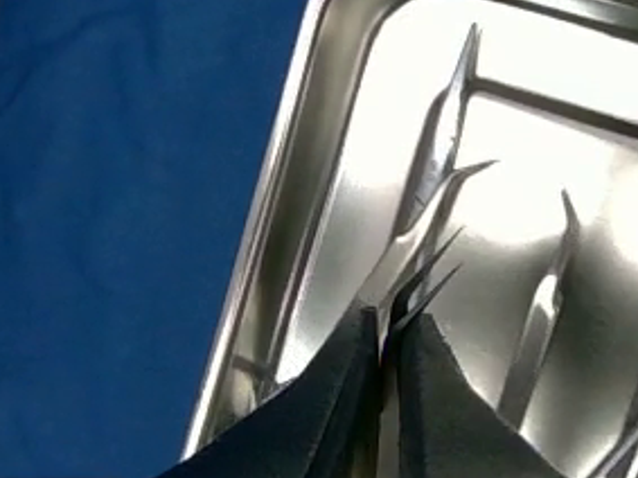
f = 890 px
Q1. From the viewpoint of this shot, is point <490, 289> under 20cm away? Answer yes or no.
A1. no

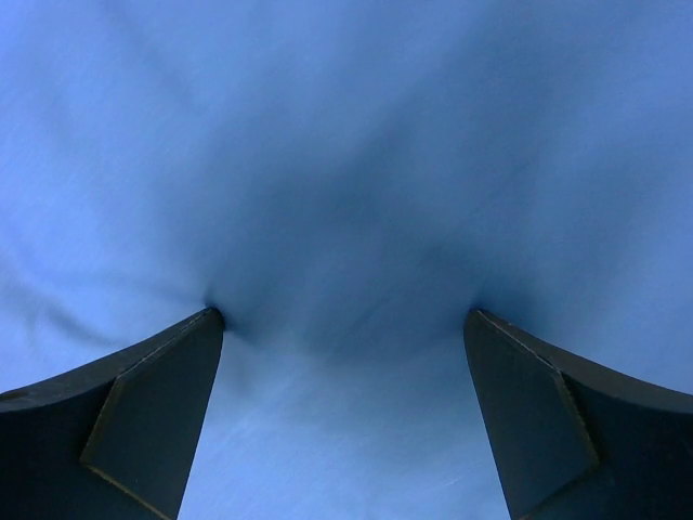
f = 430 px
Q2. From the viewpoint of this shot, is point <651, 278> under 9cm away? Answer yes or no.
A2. no

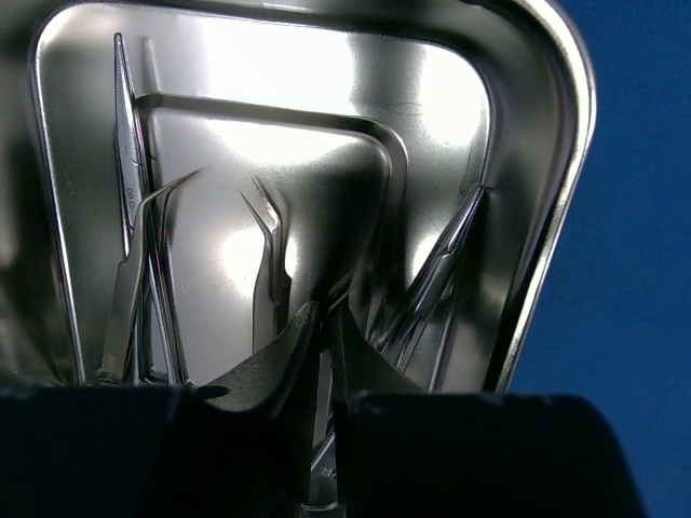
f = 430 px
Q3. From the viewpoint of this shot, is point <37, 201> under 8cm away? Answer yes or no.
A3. no

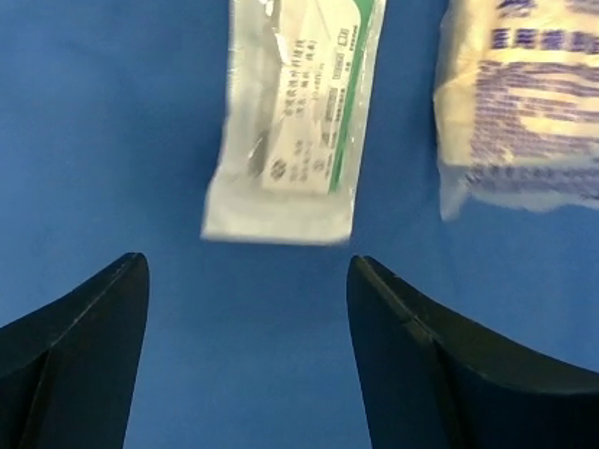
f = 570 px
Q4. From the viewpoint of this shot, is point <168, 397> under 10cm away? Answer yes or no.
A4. no

